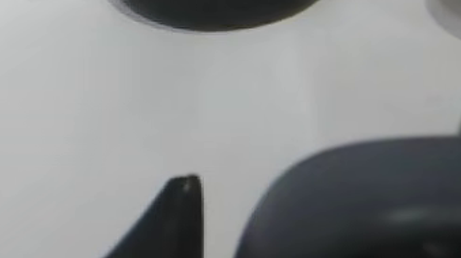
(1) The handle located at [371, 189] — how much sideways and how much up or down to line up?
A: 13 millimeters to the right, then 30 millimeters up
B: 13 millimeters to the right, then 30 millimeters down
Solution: A
